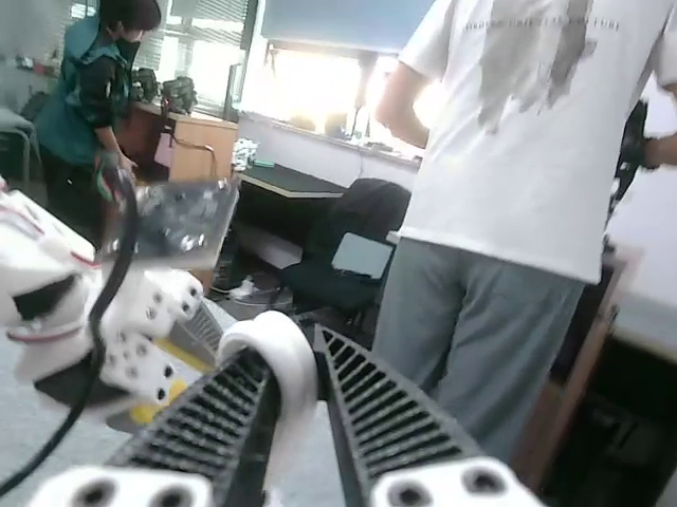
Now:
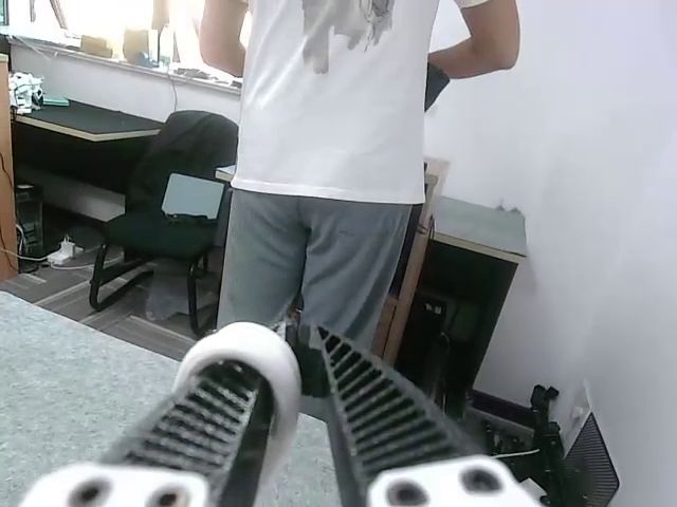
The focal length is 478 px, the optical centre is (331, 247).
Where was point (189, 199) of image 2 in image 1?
[358, 257]
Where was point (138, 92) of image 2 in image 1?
[330, 160]
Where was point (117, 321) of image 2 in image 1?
hidden
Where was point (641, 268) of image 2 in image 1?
out of view
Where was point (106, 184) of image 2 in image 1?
[289, 236]
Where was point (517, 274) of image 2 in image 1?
out of view
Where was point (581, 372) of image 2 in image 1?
out of view
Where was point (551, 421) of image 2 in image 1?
out of view
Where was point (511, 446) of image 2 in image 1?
out of view
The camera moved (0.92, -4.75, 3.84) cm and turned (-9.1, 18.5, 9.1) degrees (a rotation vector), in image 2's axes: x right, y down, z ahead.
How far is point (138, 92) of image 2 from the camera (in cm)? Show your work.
In image 1: (330, 160)
Lens distortion: small
Corrected for the turn = (330, 160) rotated by (9.1, -18.5, -9.1) degrees = (144, 85)
Shift in y = 85 - 92 = -7 px, too small to triangulate
Depth ~ 209.6 cm
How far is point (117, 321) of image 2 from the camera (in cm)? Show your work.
In image 1: hidden, so can't triangulate
Depth ~ 180.8 cm
